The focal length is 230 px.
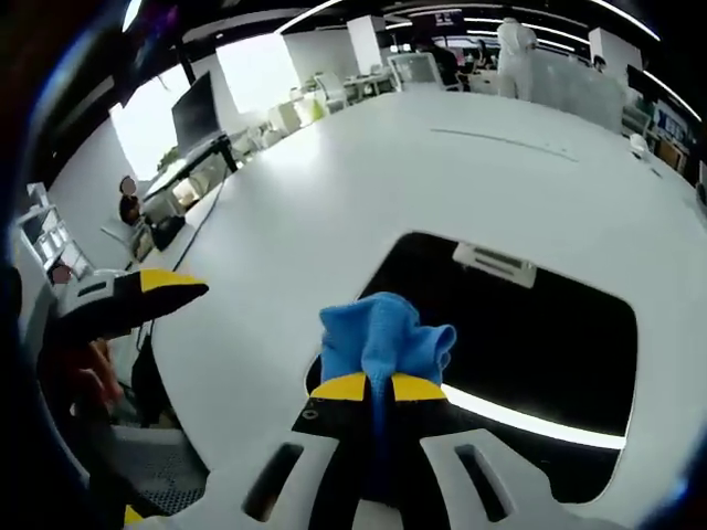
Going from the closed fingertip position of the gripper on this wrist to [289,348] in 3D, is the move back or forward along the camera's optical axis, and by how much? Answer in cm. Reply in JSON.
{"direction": "forward", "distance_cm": 3.2}

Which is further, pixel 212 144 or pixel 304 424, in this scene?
pixel 212 144

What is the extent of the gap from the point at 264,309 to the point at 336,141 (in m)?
0.406

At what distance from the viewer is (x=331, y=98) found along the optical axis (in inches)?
113.69

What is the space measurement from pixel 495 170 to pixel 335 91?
3.671 metres

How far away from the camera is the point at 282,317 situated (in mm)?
179

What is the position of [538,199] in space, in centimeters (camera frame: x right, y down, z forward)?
(19.4, -8.1, 20.7)

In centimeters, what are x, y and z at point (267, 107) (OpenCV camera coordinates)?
(-214.7, -345.7, 373.7)

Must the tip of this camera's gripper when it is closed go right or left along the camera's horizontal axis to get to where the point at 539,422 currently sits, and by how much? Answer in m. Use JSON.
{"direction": "right", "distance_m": 0.087}

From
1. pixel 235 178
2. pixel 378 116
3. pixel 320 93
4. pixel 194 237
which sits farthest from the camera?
pixel 320 93

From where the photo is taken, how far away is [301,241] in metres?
0.238

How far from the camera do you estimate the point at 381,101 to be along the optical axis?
0.756 m

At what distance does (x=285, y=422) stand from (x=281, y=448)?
90mm

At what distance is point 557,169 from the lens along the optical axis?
24.2 cm

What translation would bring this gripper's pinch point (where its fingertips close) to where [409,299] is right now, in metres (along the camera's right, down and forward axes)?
(0.017, -0.035, 0.033)

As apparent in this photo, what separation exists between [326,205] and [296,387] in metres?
0.207

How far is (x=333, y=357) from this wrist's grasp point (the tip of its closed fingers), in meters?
0.032

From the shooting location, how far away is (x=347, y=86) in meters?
2.930

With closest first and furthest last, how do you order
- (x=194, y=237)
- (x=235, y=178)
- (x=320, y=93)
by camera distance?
(x=194, y=237) → (x=235, y=178) → (x=320, y=93)

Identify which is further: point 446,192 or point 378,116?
point 378,116

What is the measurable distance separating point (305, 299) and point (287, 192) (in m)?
0.212

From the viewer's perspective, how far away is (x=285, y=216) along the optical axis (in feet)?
0.919

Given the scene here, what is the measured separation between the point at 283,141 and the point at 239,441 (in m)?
0.720

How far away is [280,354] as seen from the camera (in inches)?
6.18

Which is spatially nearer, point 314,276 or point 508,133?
point 314,276

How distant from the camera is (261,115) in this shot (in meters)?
3.739

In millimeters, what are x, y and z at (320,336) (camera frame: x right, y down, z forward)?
(-34, 47, 161)
